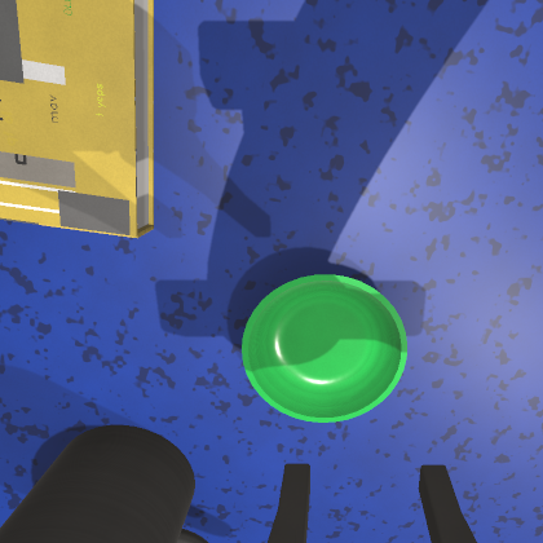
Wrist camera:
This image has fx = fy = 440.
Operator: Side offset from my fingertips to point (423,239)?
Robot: right: 3.4 cm
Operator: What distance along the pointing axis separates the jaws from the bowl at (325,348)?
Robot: 10.4 cm
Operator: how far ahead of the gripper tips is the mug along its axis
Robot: 3.5 cm
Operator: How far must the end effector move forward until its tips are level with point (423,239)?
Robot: 10.9 cm
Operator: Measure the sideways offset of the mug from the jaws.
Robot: left: 11.1 cm
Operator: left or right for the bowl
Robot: left
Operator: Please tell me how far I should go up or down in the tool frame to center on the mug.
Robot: down: 6.2 cm
